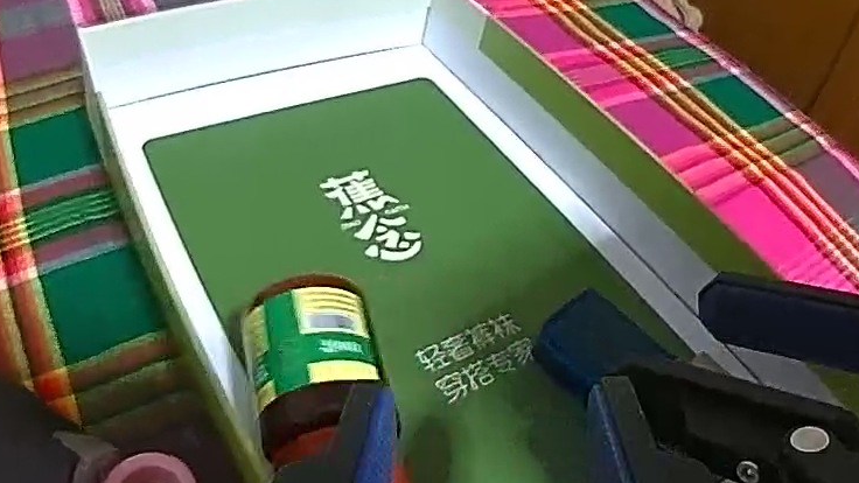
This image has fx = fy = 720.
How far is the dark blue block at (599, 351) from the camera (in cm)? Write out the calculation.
Real span ≈ 2.6 cm
Edges: (565, 390), (629, 317)
Span in pixels = √((629 − 565)² + (390 − 317)²) = 97 px
Depth = focal length × real span / span in pixels = 720 × 2.6 / 97 = 19.3 cm
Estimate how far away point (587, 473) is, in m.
0.176
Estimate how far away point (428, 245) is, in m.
0.221
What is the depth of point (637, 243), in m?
0.235
